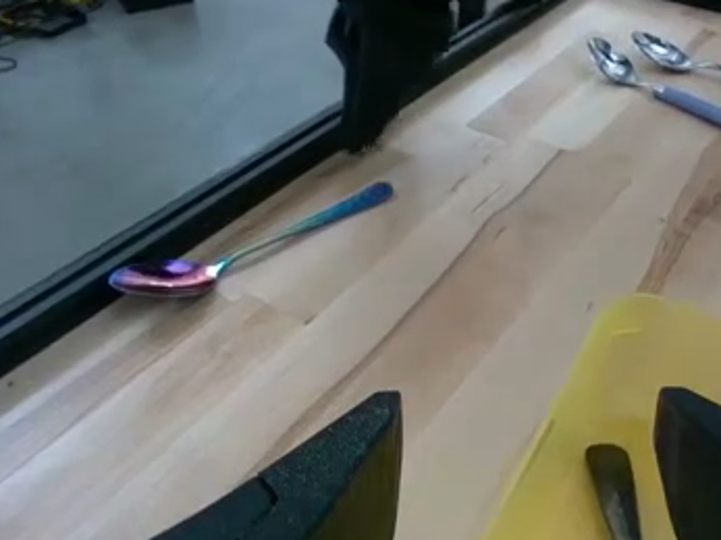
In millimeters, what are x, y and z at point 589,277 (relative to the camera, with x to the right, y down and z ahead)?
(130, 4, 368)

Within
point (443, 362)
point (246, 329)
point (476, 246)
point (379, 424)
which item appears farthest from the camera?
point (476, 246)

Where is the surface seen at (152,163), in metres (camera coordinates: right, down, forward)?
(-0.640, -0.335, 2.273)

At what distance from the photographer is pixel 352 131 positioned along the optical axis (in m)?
0.421

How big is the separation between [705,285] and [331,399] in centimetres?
21.6

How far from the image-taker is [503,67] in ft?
1.877

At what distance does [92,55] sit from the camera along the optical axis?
2.921 metres

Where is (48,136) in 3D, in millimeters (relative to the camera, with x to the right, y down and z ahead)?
(-1020, -443, 2454)

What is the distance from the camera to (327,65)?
2.728 metres

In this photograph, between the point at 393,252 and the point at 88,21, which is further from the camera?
the point at 88,21

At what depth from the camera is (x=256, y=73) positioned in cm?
270.2

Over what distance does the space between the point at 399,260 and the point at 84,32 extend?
309.6 cm

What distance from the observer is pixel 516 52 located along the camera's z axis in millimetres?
592

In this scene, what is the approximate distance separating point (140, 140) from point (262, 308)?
7.125 ft

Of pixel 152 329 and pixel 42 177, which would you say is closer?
pixel 152 329

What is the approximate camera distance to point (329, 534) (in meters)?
0.069

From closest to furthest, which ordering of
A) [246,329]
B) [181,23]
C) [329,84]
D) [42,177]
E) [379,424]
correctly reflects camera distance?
[379,424] < [246,329] < [42,177] < [329,84] < [181,23]

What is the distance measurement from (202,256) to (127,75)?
258.2cm

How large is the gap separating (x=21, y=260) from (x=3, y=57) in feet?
4.516

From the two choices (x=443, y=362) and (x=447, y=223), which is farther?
(x=447, y=223)

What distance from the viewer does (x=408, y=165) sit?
467 mm

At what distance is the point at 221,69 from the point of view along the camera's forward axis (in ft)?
9.019

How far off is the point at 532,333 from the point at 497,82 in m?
0.286
